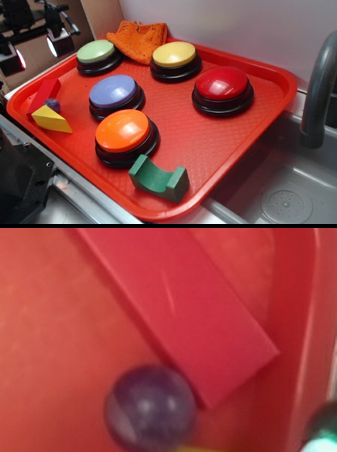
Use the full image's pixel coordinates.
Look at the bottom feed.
Can you tell whether the ball near (x=149, y=410) is broader than 6 cm? Reply YES or NO.
NO
